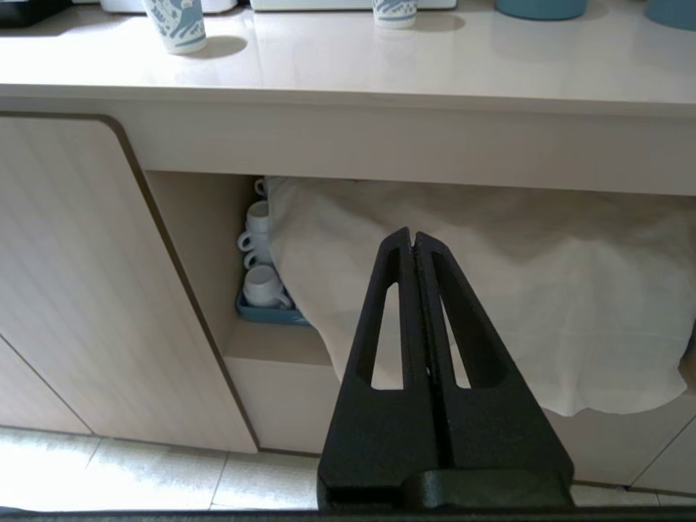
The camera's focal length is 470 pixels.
By my estimate, the spot at pixel (48, 186) is 23.8 in from the camera.
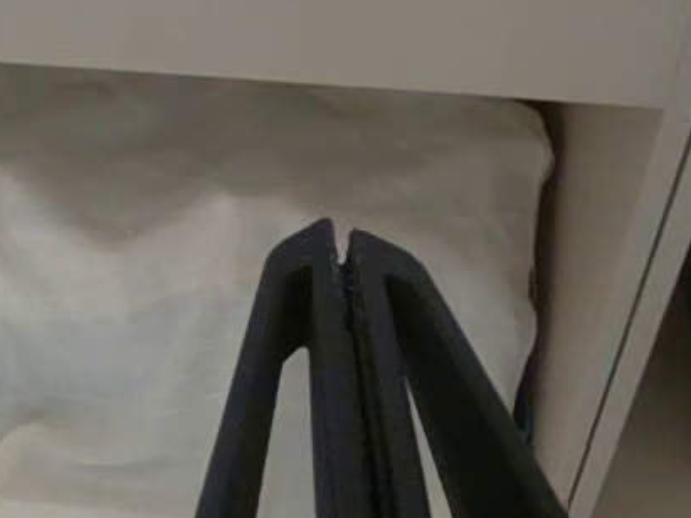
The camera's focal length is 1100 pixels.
By my estimate, the spot at pixel (516, 330) is 31.1 in from the camera.
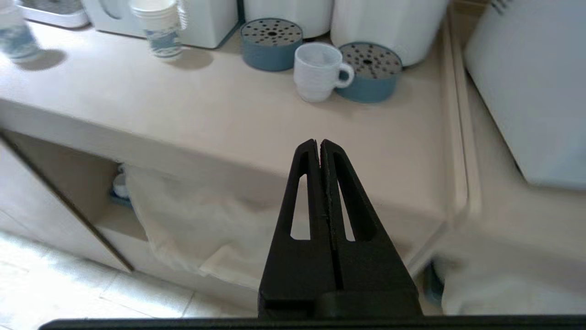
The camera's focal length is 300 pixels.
By my estimate, the squat white ceramic cup near (319, 71) is 18.1 in from the camera.
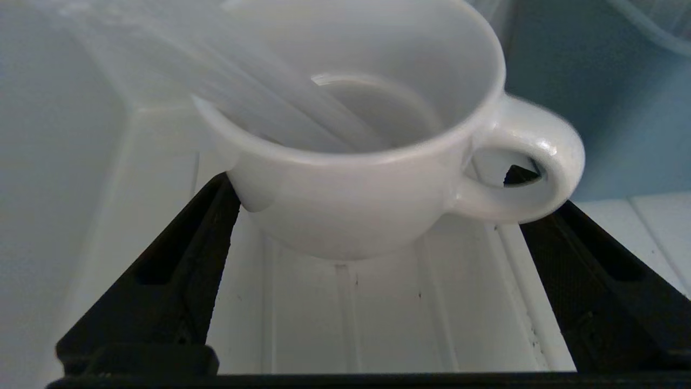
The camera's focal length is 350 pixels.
By my estimate, the spot at pixel (327, 269) is 5.7 in from the camera.
